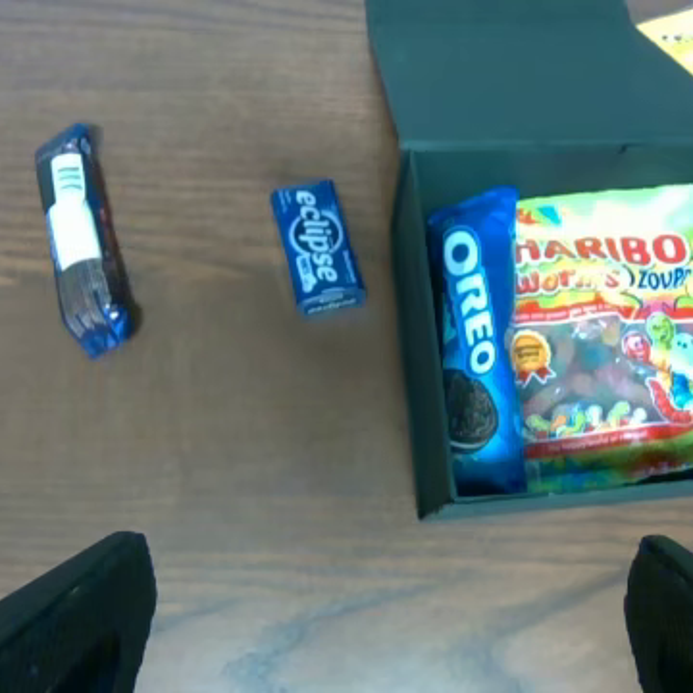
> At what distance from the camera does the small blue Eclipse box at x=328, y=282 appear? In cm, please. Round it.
35 centimeters
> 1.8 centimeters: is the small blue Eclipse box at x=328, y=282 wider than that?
yes
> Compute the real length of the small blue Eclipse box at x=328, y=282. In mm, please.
78 millimeters
